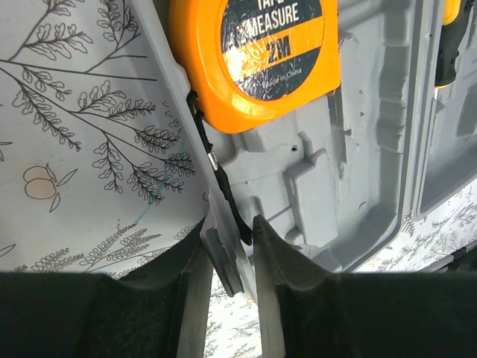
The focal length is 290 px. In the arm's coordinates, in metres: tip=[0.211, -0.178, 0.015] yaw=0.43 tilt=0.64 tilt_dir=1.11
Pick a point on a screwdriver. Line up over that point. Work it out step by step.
Screwdriver: pixel (457, 16)
Spot straight below the gripper: (232, 219)
Gap right in the image: about 0.123 m
Gap up in the image: about 0.093 m
Image right, in the arm's axes = (cos(yaw), sin(yaw)) = (cos(0.43), sin(0.43)) = (0.909, 0.417)
Image up, in the arm's axes = (-sin(yaw), cos(yaw)) = (-0.417, 0.909)
Move = gap right * image right + gap up * image up = 0.123 * (0.909, 0.417) + 0.093 * (-0.417, 0.909) = (0.073, 0.136) m
Target = tip + move = (0.211, -0.178) + (0.073, 0.136) = (0.284, -0.042) m
Length of the move = sqrt(0.073^2 + 0.136^2) = 0.154 m
Lined up already (within 0.02 m)? 0.154 >= 0.02, so no
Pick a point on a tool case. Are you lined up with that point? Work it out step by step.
Tool case: pixel (375, 151)
Spot straight below the gripper: (232, 219)
Gap right in the image: about 0.098 m
Gap up in the image: about 0.020 m
Image right, in the arm's axes = (cos(yaw), sin(yaw)) = (cos(0.43), sin(0.43)) = (0.909, 0.417)
Image up, in the arm's axes = (-sin(yaw), cos(yaw)) = (-0.417, 0.909)
Move = gap right * image right + gap up * image up = 0.098 * (0.909, 0.417) + 0.020 * (-0.417, 0.909) = (0.081, 0.059) m
Target = tip + move = (0.211, -0.178) + (0.081, 0.059) = (0.292, -0.119) m
Length of the move = sqrt(0.081^2 + 0.059^2) = 0.100 m
Lined up (within 0.02 m)? 0.100 >= 0.02, so no
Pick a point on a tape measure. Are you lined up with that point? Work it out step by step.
Tape measure: pixel (257, 59)
Spot straight below the gripper: (232, 219)
Gap right in the image: about -0.003 m
Gap up in the image: about 0.077 m
Image right, in the arm's axes = (cos(yaw), sin(yaw)) = (cos(0.43), sin(0.43)) = (0.909, 0.417)
Image up, in the arm's axes = (-sin(yaw), cos(yaw)) = (-0.417, 0.909)
Move = gap right * image right + gap up * image up = -0.003 * (0.909, 0.417) + 0.077 * (-0.417, 0.909) = (-0.035, 0.069) m
Target = tip + move = (0.211, -0.178) + (-0.035, 0.069) = (0.176, -0.109) m
Length of the move = sqrt((-0.035)^2 + 0.069^2) = 0.077 m
Lined up (within 0.02 m)? 0.077 >= 0.02, so no
